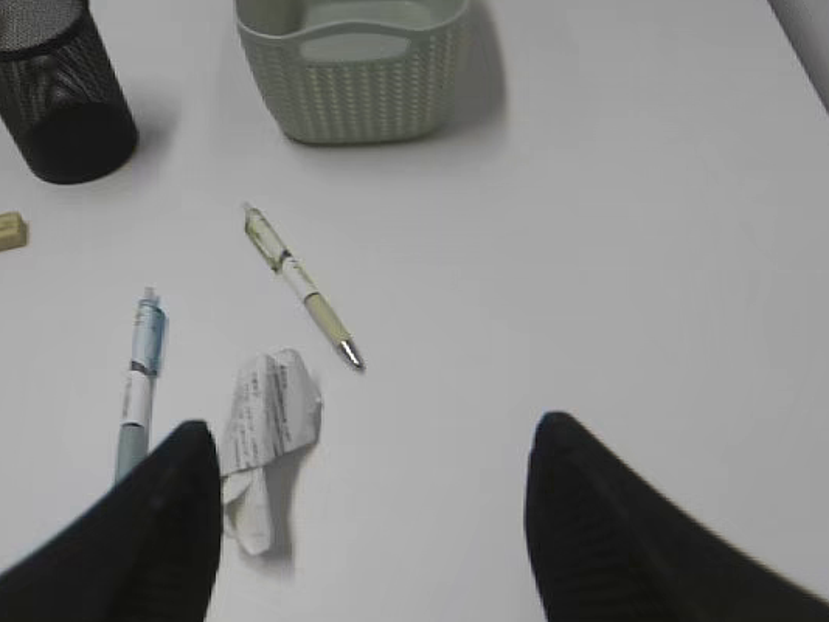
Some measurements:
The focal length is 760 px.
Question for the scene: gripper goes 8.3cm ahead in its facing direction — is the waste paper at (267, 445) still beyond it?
yep
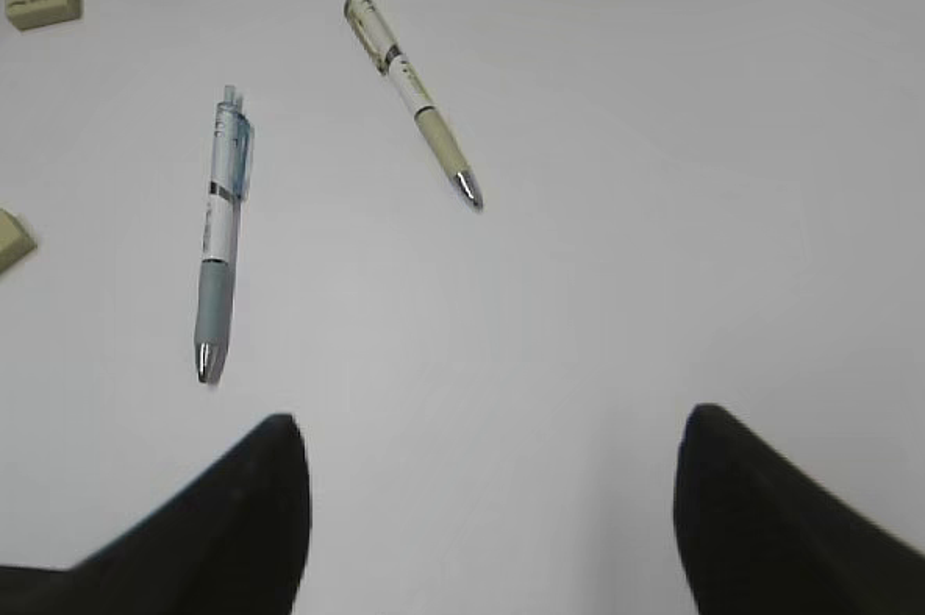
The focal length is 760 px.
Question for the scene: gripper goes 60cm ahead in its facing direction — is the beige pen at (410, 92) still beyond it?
nope
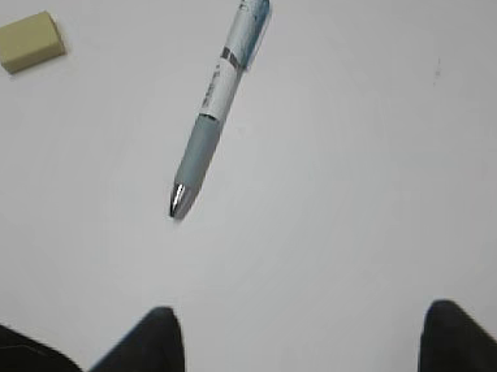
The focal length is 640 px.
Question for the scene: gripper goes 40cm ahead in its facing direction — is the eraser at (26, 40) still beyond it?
nope
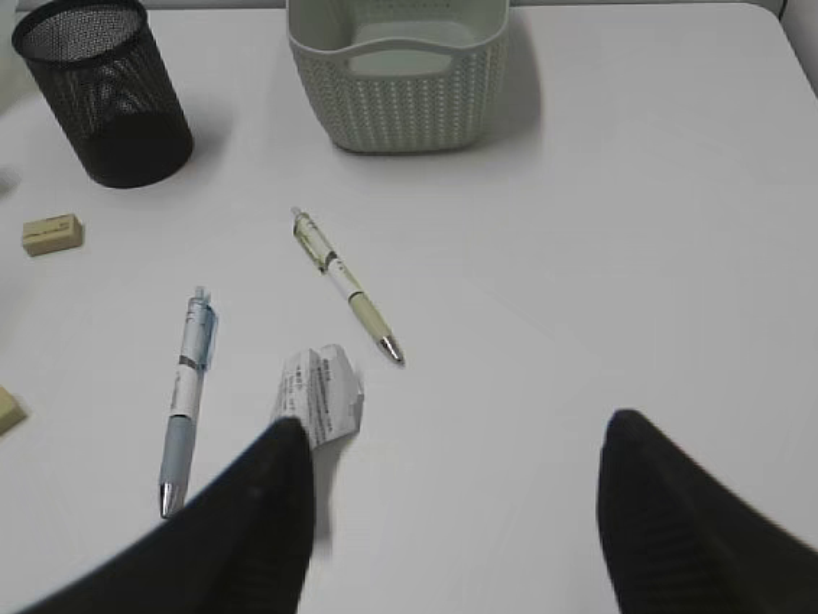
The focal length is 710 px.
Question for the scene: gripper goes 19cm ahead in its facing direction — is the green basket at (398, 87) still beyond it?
yep
